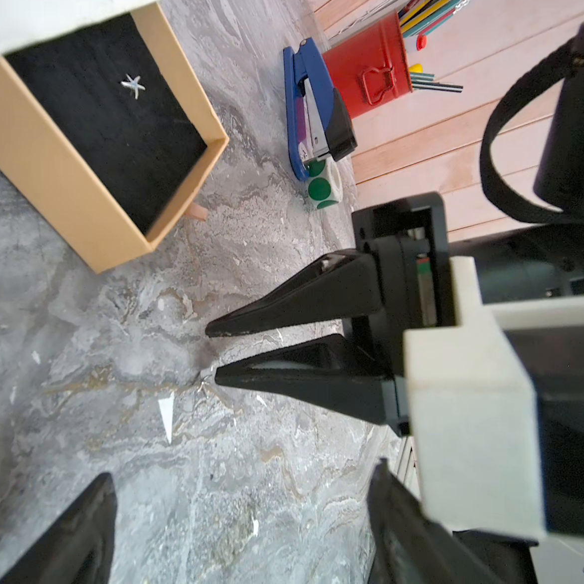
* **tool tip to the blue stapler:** 332 mm
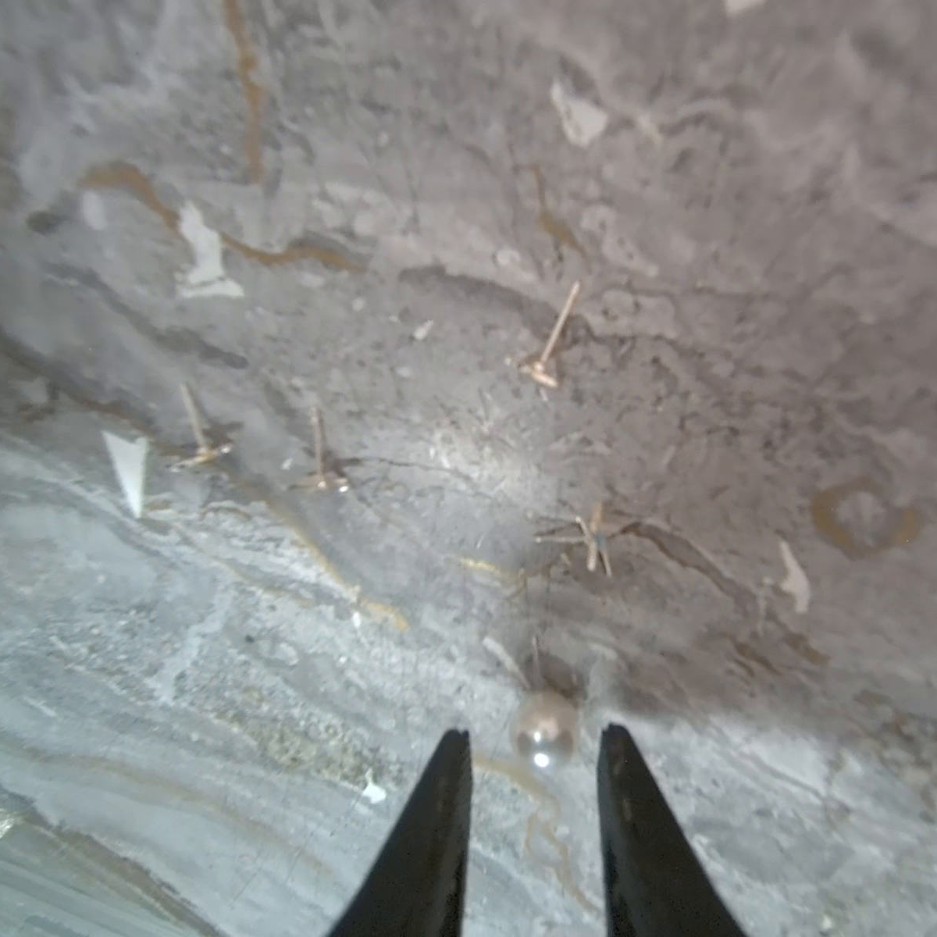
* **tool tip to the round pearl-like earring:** 9 mm
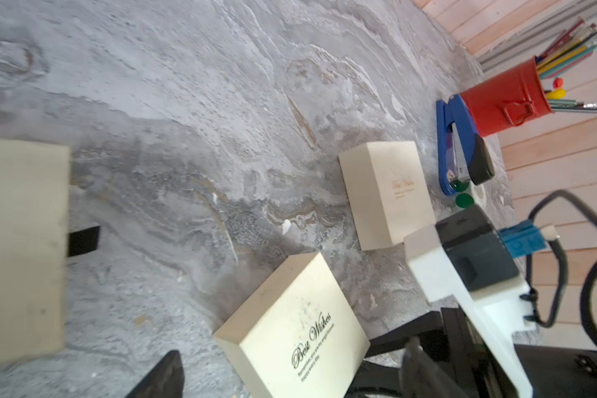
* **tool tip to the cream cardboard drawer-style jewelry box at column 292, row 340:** 80 mm
